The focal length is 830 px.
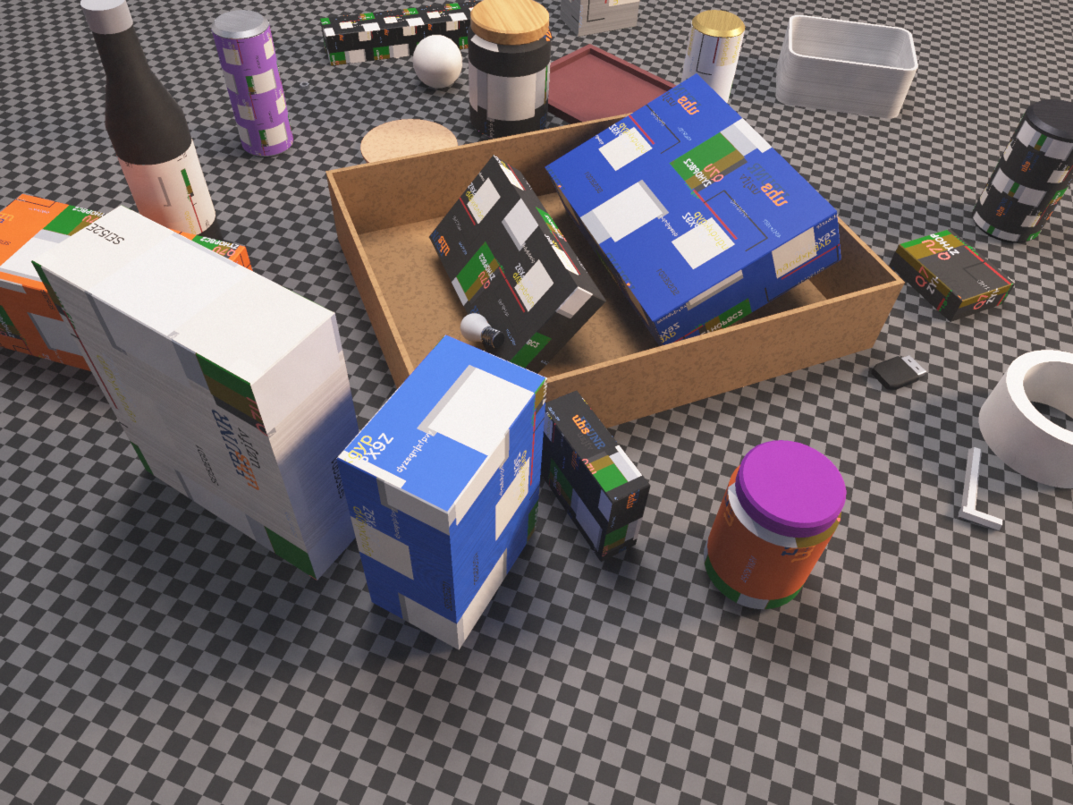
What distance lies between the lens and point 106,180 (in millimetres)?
836

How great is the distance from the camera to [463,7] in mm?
1029

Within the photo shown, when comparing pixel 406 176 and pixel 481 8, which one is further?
pixel 481 8

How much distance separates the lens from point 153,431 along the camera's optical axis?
539mm

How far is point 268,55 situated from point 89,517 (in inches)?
18.59

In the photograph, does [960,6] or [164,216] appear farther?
[960,6]

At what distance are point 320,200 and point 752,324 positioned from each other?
1.484ft

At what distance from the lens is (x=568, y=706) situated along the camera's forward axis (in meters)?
0.509

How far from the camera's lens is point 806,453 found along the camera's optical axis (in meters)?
0.510

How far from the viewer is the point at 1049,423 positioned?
61.0 centimetres

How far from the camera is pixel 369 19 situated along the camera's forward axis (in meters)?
1.000

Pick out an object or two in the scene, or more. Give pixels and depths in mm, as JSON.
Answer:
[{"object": "bottle", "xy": [148, 129], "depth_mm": 643}, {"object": "ball", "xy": [437, 61], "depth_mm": 932}]

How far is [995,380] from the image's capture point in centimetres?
70.2

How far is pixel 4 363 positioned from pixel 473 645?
1.499 feet

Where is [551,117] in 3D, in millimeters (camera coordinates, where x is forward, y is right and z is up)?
(943, 17, 325)

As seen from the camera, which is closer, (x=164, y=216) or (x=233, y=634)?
(x=233, y=634)

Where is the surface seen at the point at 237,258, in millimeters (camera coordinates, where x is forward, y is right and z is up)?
(639, -231, 111)

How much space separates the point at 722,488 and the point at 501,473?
0.741 feet
